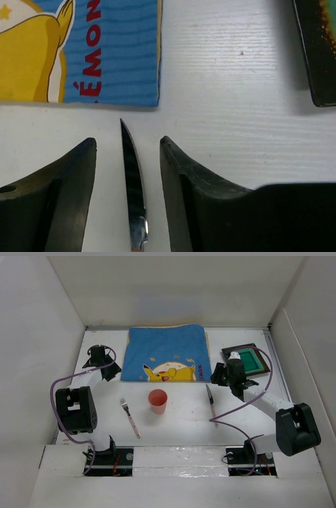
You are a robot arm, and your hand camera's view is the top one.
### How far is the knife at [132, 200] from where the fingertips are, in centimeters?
My estimate: 9.6 cm.

